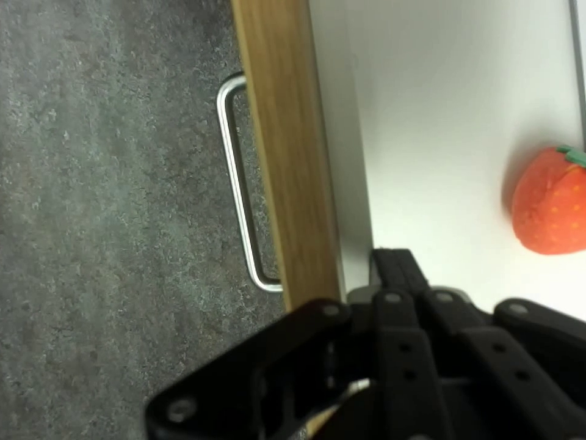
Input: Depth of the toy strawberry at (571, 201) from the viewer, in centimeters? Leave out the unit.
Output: 20.3
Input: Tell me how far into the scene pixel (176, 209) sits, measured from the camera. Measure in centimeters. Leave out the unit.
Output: 106.5
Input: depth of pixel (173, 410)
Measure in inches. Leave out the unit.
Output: 3.4
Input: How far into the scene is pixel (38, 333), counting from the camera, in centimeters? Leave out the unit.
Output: 121.7
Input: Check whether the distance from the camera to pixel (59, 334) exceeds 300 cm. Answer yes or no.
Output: no
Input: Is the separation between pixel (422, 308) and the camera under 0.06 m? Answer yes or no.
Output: no
